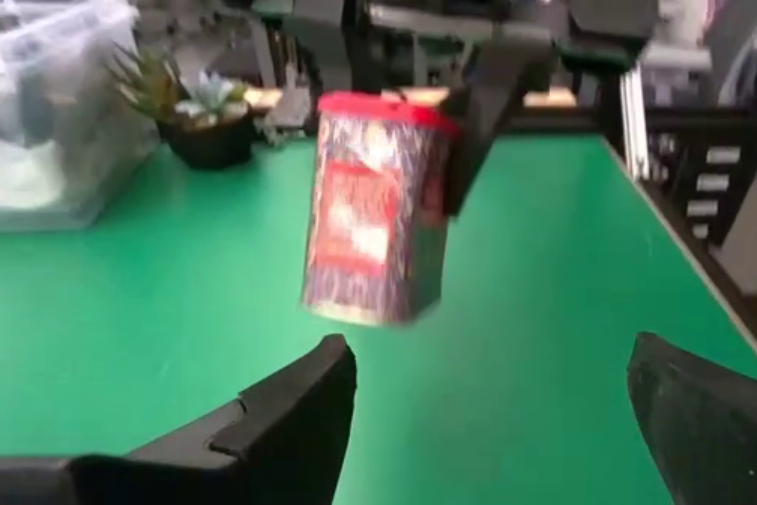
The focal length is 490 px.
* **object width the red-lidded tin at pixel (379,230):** 5.4 cm
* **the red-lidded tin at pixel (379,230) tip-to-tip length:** 8.2 cm
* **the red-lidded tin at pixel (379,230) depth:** 18.0 cm
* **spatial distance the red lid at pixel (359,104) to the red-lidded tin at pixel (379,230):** 4.6 cm
